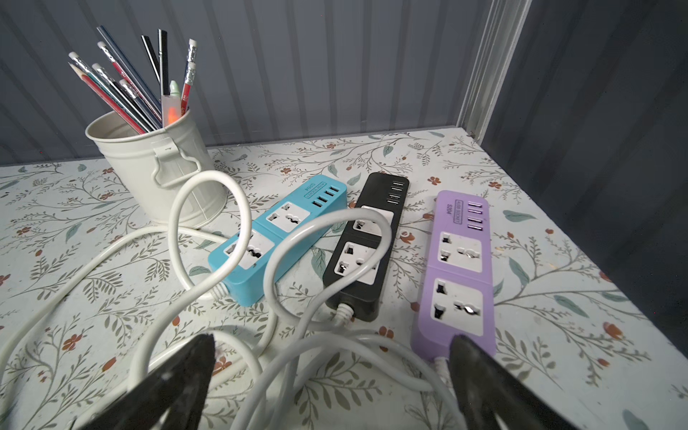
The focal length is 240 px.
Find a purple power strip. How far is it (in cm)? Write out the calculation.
Location: (456, 268)
Edge pixels: (424, 275), (492, 274)
Span in the image = sqrt((492 - 424)^2 + (275 - 274)^2) = 68 px
Actual span: about 5.2 cm
Distance = focal length * actual span / span in the image = 240 * 5.2 / 68 = 18.4 cm
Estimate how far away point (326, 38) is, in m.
0.367
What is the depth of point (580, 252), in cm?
23.3
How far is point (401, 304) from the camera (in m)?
0.209
